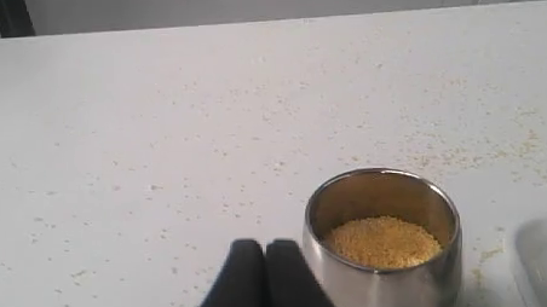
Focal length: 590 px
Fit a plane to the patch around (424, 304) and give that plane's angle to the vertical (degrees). about 4°
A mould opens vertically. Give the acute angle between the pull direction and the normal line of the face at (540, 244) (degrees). about 21°
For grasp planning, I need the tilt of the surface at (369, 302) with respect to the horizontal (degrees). about 85°
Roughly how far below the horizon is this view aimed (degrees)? about 35°
